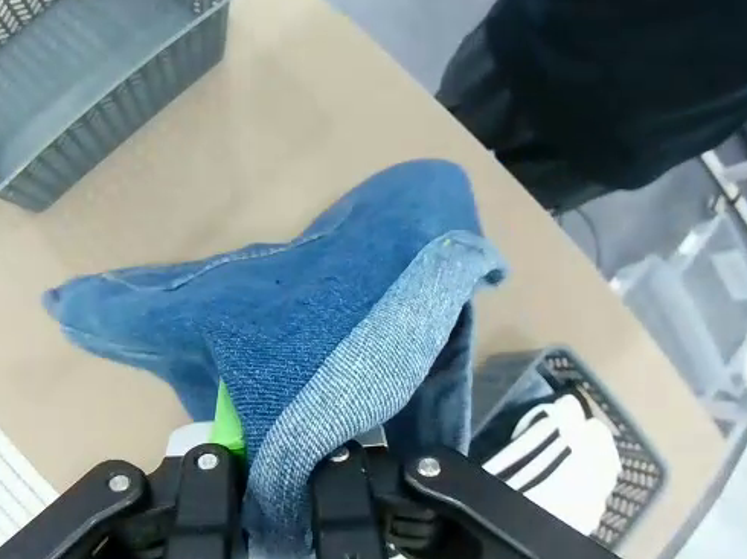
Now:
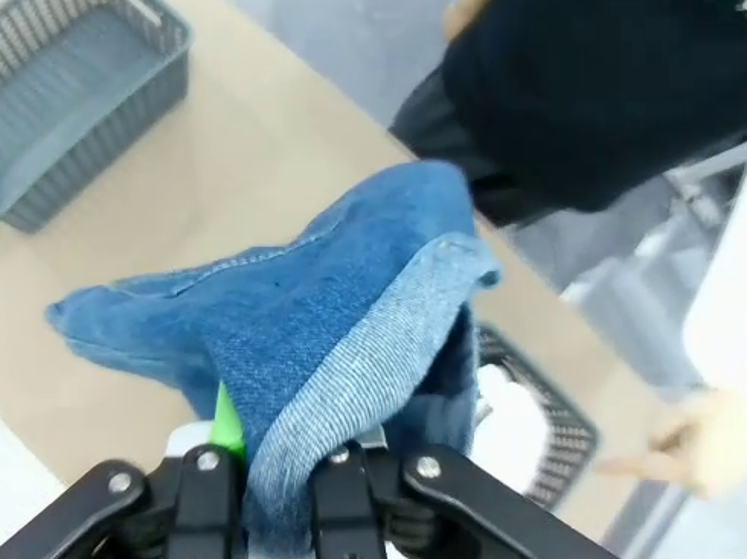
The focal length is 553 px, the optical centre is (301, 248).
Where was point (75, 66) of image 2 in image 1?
[94, 19]
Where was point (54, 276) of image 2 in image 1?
[60, 262]
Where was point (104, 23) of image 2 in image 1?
out of view
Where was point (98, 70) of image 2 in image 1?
[120, 25]
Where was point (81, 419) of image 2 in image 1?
[87, 427]
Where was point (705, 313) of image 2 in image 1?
out of view
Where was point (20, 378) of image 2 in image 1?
[19, 377]
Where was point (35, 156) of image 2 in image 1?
[44, 121]
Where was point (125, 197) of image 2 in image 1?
[147, 172]
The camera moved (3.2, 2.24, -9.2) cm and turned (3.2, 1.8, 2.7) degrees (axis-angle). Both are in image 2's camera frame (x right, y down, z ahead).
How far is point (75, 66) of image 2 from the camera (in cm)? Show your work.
Match in image 1: (94, 19)
Lens distortion: too large to triangulate
Estimated depth ≈ 67.0 cm
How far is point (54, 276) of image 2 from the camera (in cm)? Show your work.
Match in image 1: (60, 262)
Lens distortion: too large to triangulate
Estimated depth ≈ 62.2 cm
